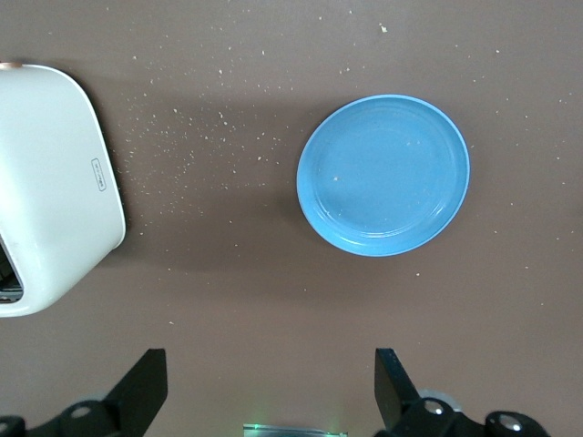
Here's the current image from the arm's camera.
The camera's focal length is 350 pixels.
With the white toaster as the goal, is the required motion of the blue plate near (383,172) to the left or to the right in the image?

left

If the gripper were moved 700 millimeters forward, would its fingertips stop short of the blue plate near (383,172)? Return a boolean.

false

